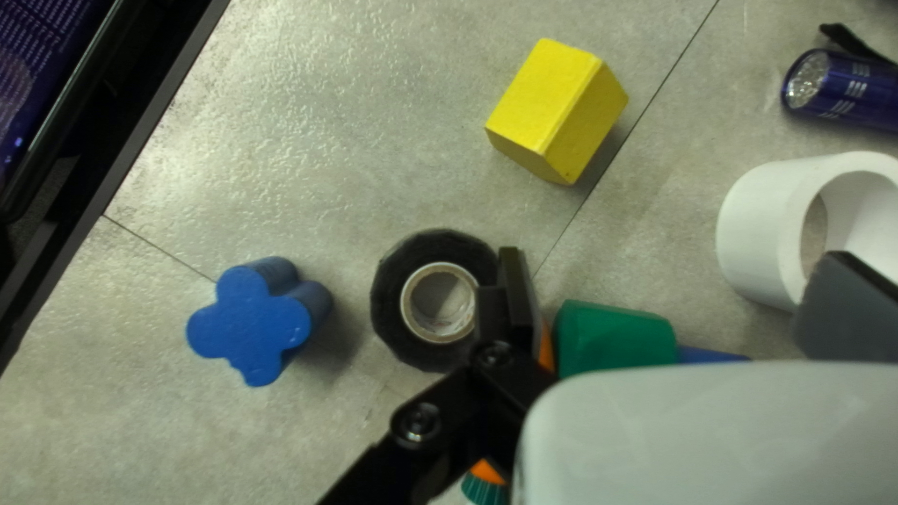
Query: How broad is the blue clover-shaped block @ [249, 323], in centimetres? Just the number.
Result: 3.6
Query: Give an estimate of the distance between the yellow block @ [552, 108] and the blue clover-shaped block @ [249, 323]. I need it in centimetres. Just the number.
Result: 13.2
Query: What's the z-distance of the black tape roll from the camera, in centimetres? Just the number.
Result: 19.0
